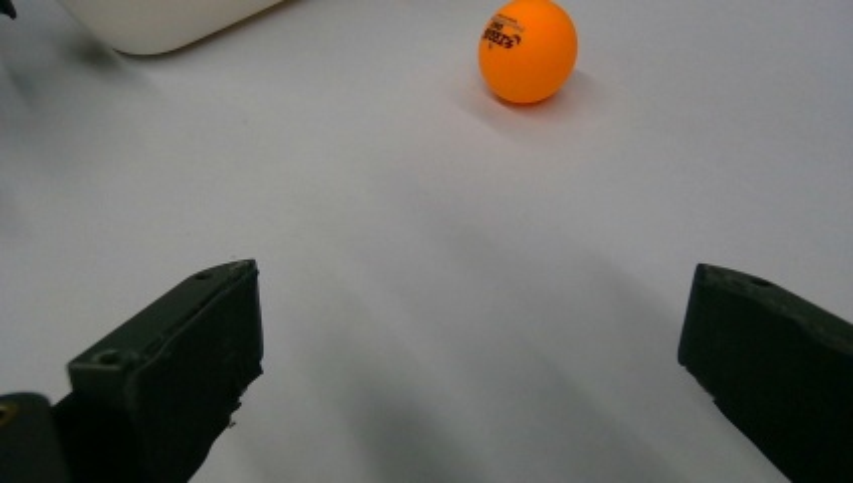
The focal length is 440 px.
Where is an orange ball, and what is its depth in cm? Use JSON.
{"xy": [528, 41], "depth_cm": 16.3}
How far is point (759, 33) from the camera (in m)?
0.208
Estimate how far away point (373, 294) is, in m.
0.143
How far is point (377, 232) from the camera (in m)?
0.157
